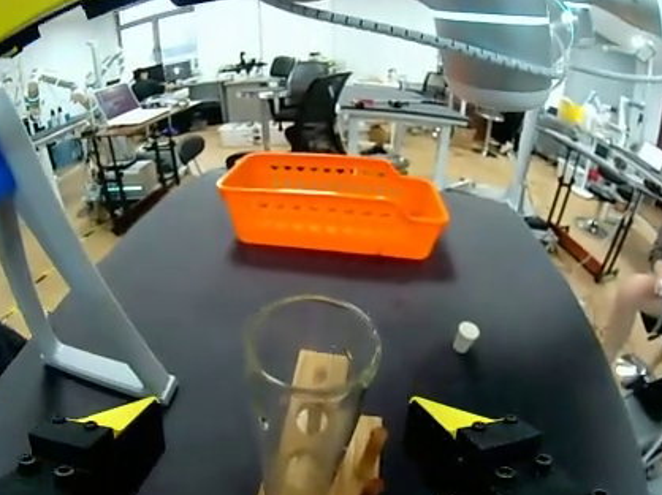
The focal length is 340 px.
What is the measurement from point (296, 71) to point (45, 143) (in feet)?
6.864

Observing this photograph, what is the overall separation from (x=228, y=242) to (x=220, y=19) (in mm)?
5427

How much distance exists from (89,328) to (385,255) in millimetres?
375

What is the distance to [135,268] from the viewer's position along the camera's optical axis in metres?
0.393

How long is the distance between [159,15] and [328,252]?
612.8 cm

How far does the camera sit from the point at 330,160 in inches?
20.29

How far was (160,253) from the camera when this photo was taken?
42.5cm

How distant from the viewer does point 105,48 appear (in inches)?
164.68

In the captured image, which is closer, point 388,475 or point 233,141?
point 388,475

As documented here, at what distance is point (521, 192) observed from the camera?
7.078ft

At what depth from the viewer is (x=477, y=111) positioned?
3859 millimetres

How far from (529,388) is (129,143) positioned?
3000mm

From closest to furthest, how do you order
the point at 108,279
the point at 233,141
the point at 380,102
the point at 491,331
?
the point at 491,331 < the point at 108,279 < the point at 380,102 < the point at 233,141

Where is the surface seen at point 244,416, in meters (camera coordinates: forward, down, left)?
(0.238, 0.135, 0.066)

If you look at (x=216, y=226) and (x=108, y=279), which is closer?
(x=108, y=279)

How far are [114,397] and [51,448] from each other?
24.7 cm

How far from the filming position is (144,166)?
2213 mm

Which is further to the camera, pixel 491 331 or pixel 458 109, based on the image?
pixel 458 109

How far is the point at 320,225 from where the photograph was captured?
41.6cm

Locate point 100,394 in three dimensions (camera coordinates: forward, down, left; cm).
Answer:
(23.1, 13.2, 20.7)

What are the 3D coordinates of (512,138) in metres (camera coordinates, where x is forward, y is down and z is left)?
(3.966, -1.523, -2.511)

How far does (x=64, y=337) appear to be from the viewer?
279 mm

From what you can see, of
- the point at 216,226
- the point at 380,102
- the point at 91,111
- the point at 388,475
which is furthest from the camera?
the point at 91,111
